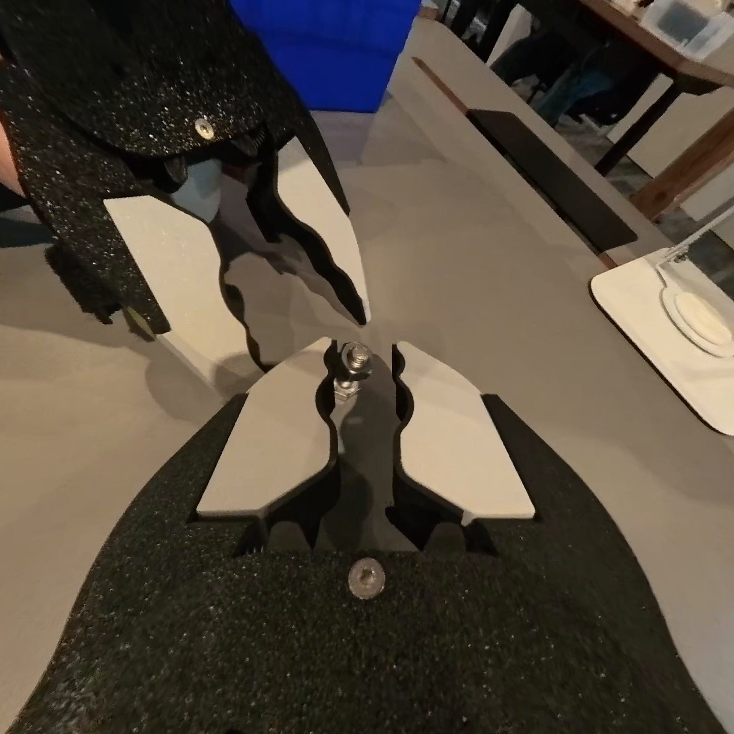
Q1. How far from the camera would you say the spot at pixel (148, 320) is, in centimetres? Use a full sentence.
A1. The range from the camera to the spot at pixel (148, 320) is 9.9cm.

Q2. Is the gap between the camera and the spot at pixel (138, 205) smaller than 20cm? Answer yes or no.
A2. Yes.

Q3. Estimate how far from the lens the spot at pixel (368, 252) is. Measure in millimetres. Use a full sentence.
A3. The camera sees the spot at pixel (368, 252) at a depth of 224mm.

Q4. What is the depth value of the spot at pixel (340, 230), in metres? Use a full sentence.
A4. Seen from the camera, the spot at pixel (340, 230) lies at a depth of 0.151m.

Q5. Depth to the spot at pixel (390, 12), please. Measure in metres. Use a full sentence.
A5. Along the camera's viewing axis, the spot at pixel (390, 12) is 0.246m out.

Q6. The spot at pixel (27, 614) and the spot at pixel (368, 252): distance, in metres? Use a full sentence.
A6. The real-world distance between the spot at pixel (27, 614) and the spot at pixel (368, 252) is approximately 0.233m.

